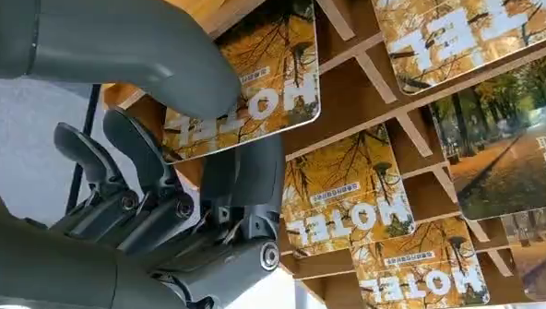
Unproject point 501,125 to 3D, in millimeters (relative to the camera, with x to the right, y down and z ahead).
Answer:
(68, -8, 128)

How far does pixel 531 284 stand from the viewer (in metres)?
0.15

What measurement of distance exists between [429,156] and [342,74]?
4.2 cm

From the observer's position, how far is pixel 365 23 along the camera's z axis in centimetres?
11.7

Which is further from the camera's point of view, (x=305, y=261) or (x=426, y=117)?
(x=305, y=261)

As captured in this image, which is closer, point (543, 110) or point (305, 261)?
point (543, 110)

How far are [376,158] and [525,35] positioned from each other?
0.07m

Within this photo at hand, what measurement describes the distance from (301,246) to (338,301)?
7.2 centimetres

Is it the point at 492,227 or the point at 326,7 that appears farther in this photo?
the point at 492,227

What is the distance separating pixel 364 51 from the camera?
0.387 ft

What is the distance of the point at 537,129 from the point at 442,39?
46mm

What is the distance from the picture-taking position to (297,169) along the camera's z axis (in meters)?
0.17

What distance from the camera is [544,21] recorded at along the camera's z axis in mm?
89

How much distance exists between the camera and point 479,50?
9.5cm

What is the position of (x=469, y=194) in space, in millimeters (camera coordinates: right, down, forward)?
(62, 13, 131)

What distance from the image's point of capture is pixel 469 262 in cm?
16.5

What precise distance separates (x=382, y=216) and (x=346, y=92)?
0.05m

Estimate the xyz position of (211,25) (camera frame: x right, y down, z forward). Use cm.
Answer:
(-1.9, -4.0, 12.5)

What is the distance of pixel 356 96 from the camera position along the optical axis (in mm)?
143

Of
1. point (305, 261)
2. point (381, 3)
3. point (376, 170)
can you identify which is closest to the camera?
point (381, 3)

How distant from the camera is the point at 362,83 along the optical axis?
143 mm

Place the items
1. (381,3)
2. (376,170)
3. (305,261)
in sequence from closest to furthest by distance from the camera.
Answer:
1. (381,3)
2. (376,170)
3. (305,261)

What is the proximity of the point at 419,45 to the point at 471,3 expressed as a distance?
1.4 cm
